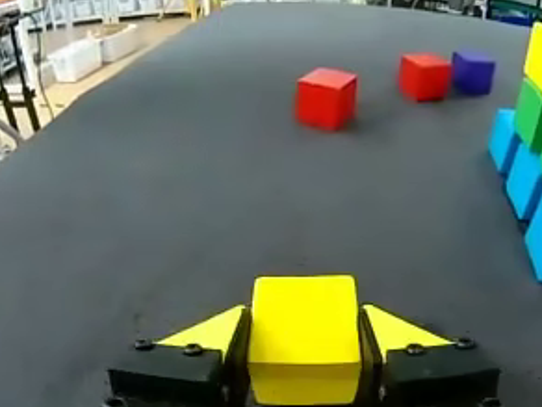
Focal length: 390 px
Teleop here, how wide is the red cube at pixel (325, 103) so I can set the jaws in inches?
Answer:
1.6
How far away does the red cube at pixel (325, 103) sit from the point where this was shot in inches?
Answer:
9.8
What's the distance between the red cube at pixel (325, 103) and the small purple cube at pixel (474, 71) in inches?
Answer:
5.9
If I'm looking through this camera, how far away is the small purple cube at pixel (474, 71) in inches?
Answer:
12.3
